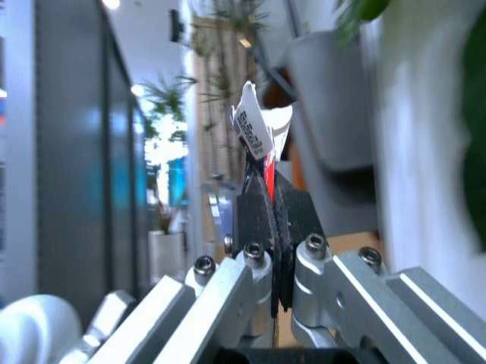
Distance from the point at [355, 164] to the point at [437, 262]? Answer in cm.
about 41.8 centimeters
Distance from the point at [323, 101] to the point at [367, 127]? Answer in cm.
about 17.1 centimeters
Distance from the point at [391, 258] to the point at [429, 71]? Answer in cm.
about 33.0 centimeters
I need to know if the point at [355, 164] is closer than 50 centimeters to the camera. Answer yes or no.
no
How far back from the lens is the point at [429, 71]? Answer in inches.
about 19.3 inches
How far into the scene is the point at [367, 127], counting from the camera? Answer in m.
about 0.885 meters
